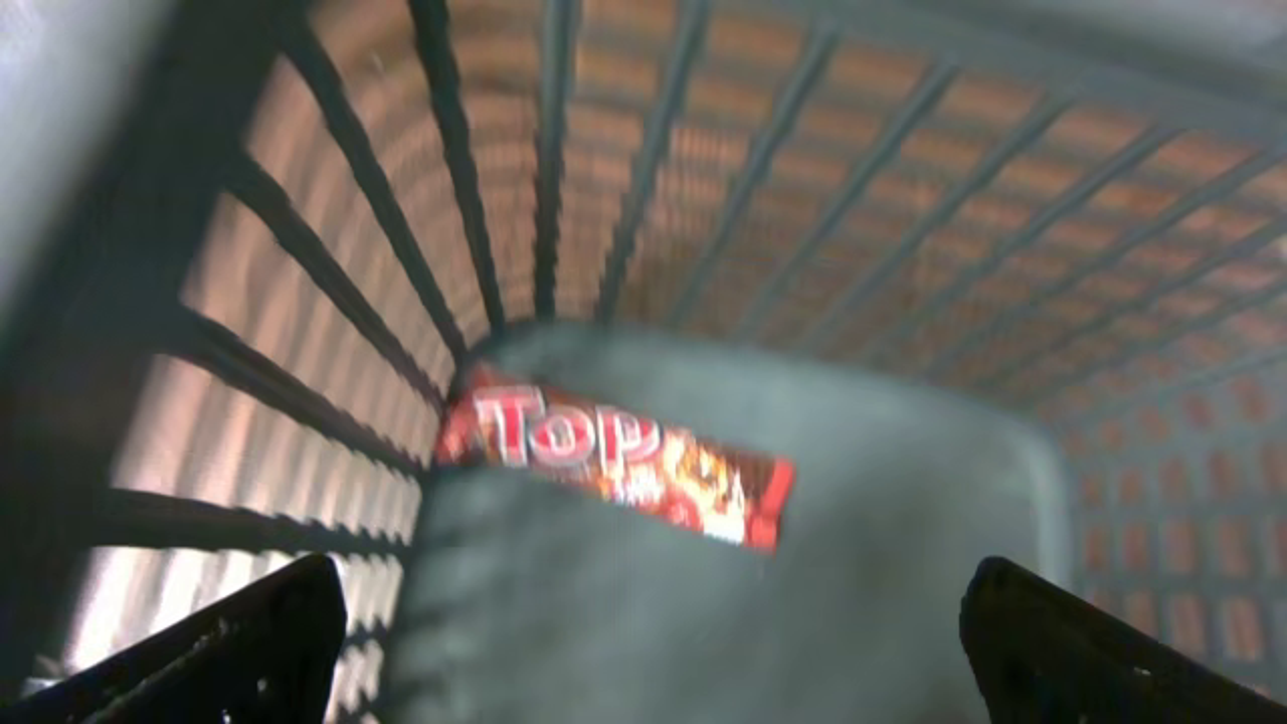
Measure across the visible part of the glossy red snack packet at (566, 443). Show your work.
Actual span ≈ 17.7 cm
Edges: (449, 411), (783, 502)
Apparent span = √((783 − 449)² + (502 − 411)²) = 346 px
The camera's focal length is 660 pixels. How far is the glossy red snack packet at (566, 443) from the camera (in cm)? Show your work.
Distance from the camera = focal length × actual span / apparent span = 660 × 17.7 / 346 = 33.8 cm
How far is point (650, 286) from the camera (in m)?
0.32
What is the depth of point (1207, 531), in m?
0.30
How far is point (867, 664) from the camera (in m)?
0.34
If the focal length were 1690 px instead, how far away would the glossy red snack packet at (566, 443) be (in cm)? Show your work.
Distance from the camera = focal length × actual span / apparent span = 1690 × 17.7 / 346 = 86.5 cm
